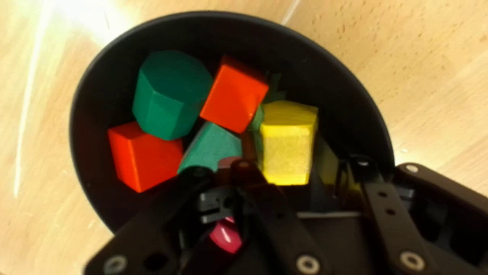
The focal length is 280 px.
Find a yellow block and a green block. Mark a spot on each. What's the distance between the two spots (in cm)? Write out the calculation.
Yellow block: at (290, 121), depth ≈ 15.1 cm
Green block: at (175, 80), depth ≈ 14.5 cm
Gap across the image ≈ 6.4 cm
Depth gap = 15.1 - 14.5 = 0.6 cm
Total distance = √(gap across the image² + depth gap²) = √(6.4² + 0.6²) = 6.4 cm
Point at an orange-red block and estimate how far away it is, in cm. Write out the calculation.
Location: (148, 156)
Edges: (114, 162), (182, 146)
Size in pixels = √((182 - 114)² + (162 - 146)²) = 70 px
True size ≈ 4.2 cm
Distance from the camera = focal length · true size / size in pixels = 280 · 4.2 / 70 = 16.8 cm
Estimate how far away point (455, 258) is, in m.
0.078
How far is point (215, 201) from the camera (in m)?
0.116
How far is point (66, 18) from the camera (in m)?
0.195
